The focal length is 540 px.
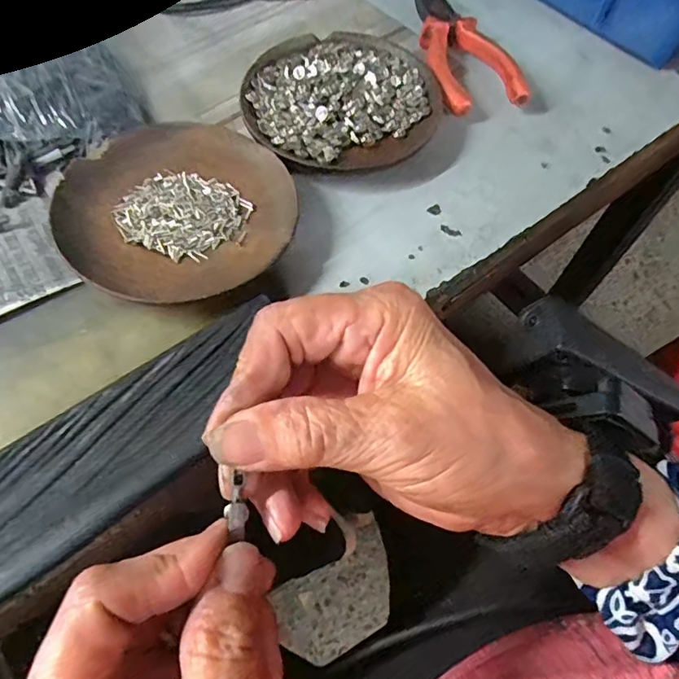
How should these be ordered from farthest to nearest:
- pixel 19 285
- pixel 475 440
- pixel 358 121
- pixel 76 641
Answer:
pixel 358 121 → pixel 19 285 → pixel 475 440 → pixel 76 641

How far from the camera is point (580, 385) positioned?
7.62 inches

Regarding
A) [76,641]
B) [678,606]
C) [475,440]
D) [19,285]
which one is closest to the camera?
[76,641]

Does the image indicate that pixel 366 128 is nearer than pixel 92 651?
No

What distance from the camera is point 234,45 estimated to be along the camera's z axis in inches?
14.06

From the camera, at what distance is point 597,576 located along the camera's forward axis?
21.2 centimetres

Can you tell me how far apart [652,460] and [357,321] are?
0.13 m

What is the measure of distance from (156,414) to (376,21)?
31.0cm

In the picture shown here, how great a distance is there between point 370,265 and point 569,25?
10.44 inches

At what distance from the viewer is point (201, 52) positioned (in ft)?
1.15

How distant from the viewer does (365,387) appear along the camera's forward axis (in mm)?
174

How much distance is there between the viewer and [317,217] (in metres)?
0.29

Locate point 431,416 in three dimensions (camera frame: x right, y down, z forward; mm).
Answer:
(28, 23, 160)

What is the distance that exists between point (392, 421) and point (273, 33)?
1.042 feet

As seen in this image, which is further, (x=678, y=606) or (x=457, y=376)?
(x=678, y=606)

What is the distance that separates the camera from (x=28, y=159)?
0.28 metres

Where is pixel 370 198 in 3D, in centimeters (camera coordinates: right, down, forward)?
(1.7, -7.7, 29.1)

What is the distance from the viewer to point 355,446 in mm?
158

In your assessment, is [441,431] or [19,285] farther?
[19,285]

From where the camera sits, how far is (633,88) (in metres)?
0.35

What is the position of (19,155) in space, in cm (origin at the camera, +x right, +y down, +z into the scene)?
(-16.9, -9.8, 28.4)

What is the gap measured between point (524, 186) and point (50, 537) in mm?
286

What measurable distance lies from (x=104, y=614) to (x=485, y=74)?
0.35m
